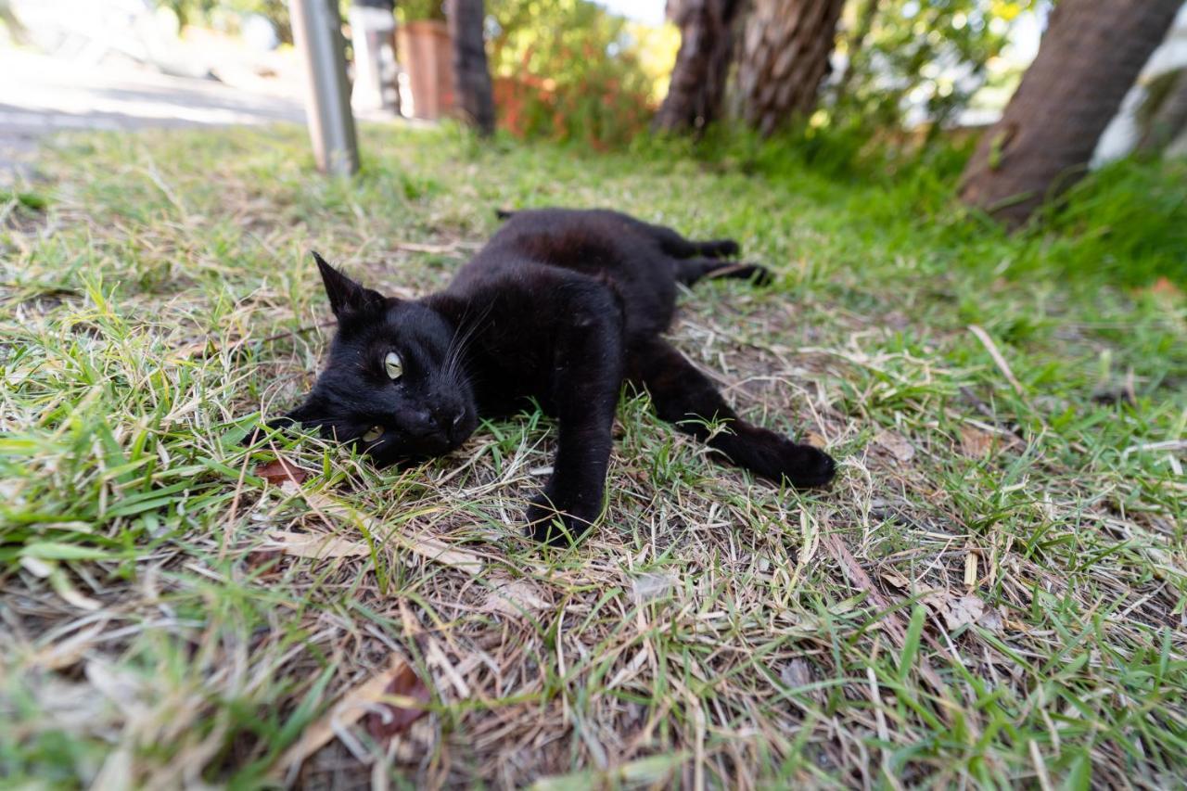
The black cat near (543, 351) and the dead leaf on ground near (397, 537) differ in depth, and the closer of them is the dead leaf on ground.
